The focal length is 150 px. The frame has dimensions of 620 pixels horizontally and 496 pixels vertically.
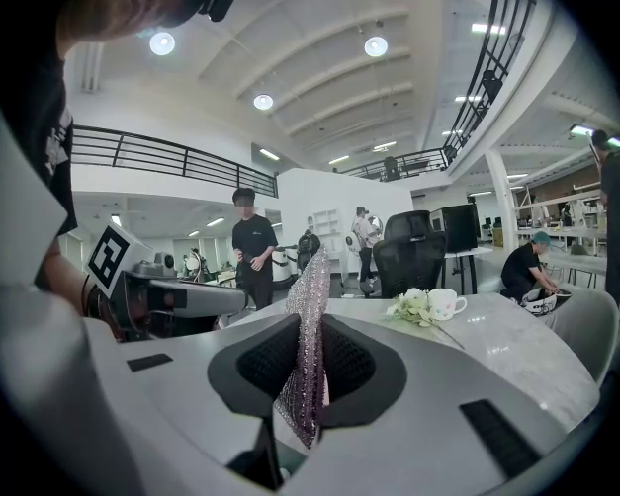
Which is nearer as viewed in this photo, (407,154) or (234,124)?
(234,124)

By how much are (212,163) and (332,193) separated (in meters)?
3.072

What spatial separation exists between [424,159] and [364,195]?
9.335 feet

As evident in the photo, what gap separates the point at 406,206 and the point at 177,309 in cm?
401.1

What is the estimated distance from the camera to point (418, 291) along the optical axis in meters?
0.500

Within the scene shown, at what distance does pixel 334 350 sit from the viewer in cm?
8.6

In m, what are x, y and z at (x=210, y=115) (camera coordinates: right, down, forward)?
(-2.646, -3.454, 2.665)

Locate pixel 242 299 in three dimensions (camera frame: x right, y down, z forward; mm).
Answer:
(-73, 57, 153)

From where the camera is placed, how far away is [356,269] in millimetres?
3637

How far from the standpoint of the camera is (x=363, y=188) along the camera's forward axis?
136.00 inches

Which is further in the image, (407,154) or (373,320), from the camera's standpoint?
(407,154)

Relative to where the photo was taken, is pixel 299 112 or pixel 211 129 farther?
pixel 299 112

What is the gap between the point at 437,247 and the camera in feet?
2.603

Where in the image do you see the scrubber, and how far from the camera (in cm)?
(311, 311), 10.9 cm

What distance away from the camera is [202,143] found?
8.574ft

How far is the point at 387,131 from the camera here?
397.2cm

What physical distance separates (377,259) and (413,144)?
563.7 cm

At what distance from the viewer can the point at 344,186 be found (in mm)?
3617
